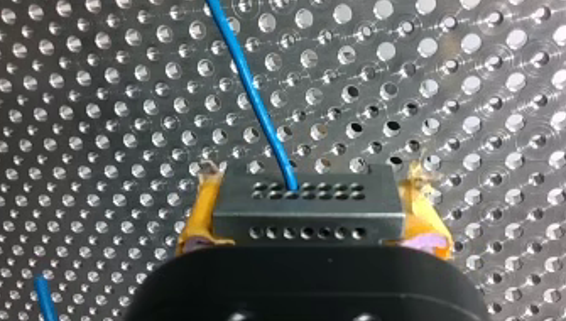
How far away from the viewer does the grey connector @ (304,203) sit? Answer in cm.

I'd say 11.7 cm.

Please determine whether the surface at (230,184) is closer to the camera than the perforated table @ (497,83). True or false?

true

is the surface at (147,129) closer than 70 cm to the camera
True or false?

true

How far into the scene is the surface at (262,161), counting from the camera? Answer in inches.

Around 11.5 in.

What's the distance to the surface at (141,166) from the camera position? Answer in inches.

The camera is 12.6 in from the surface at (141,166).

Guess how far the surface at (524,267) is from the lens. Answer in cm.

Maybe 27.0 cm.

